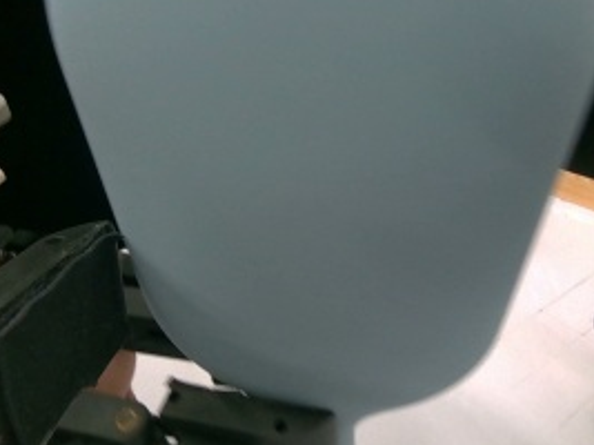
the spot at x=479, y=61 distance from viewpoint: 54 mm
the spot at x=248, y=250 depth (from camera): 83 mm
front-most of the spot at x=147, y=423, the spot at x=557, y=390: the spot at x=147, y=423
